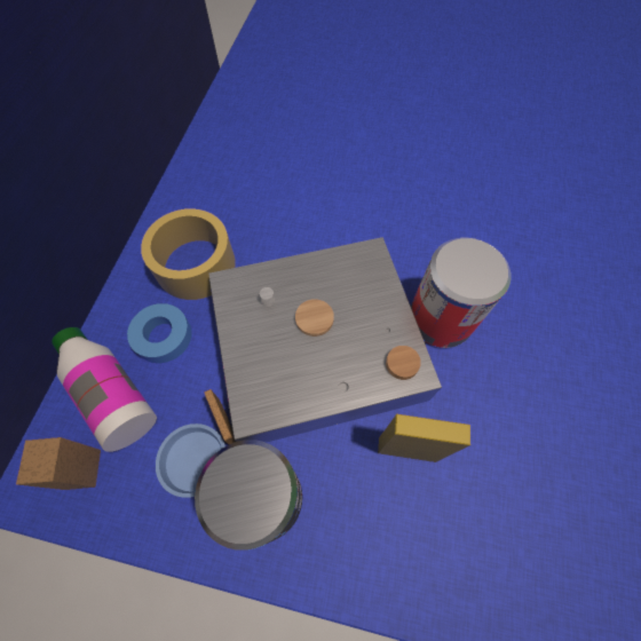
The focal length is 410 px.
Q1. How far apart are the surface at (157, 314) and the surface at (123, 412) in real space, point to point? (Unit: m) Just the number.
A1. 0.12

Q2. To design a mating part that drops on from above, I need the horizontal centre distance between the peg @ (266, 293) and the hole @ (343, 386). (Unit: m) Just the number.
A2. 0.12

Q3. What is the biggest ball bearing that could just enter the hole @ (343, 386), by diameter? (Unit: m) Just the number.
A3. 0.01

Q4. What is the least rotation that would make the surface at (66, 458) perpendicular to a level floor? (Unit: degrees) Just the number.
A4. 0

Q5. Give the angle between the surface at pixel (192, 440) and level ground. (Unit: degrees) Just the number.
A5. 1

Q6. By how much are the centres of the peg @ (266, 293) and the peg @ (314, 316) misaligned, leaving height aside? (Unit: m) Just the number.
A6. 0.05

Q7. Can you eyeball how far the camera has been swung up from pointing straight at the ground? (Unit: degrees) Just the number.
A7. 26

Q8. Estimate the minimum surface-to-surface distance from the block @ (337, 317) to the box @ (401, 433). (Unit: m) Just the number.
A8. 0.02

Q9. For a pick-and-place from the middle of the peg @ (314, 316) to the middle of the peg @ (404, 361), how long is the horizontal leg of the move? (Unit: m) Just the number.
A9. 0.10

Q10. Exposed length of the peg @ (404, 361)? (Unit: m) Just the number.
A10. 0.01

